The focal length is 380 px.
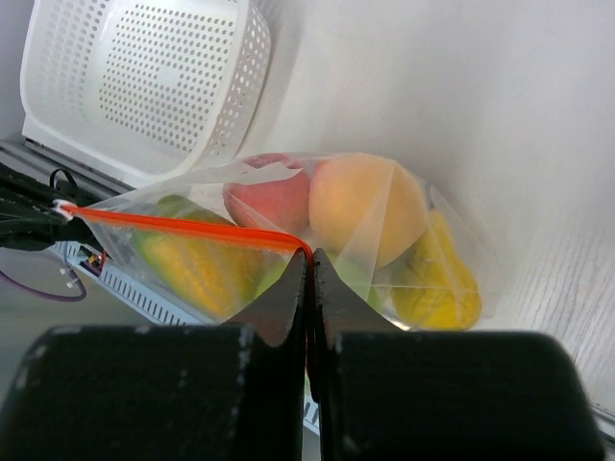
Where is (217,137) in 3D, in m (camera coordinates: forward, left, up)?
(0.372, 0.093, 0.094)

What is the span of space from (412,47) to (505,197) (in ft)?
0.546

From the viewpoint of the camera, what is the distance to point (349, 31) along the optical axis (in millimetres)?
386

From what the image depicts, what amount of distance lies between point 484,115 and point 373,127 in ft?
0.333

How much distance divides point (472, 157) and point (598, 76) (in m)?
0.107

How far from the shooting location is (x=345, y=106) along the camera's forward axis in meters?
0.387

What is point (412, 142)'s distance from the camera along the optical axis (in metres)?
0.355

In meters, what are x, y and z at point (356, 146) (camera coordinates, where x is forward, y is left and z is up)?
(0.381, -0.045, 0.088)

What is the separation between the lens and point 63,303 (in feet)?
1.961

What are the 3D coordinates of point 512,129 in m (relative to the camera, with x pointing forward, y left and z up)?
(0.316, -0.170, 0.088)

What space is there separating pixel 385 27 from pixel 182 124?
27.2cm

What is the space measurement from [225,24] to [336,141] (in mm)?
212

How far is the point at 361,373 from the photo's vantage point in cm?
3.8

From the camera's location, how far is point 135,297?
1.693 feet

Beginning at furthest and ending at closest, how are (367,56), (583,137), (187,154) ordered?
1. (187,154)
2. (367,56)
3. (583,137)

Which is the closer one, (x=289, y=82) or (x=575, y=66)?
(x=575, y=66)

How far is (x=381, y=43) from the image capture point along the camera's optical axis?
0.370 meters

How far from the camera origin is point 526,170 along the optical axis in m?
0.310

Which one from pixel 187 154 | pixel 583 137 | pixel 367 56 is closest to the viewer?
pixel 583 137

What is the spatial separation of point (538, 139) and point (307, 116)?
0.221 metres

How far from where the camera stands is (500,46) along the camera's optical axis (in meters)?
0.321

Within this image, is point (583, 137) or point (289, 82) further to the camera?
point (289, 82)

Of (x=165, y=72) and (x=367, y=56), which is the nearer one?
(x=367, y=56)
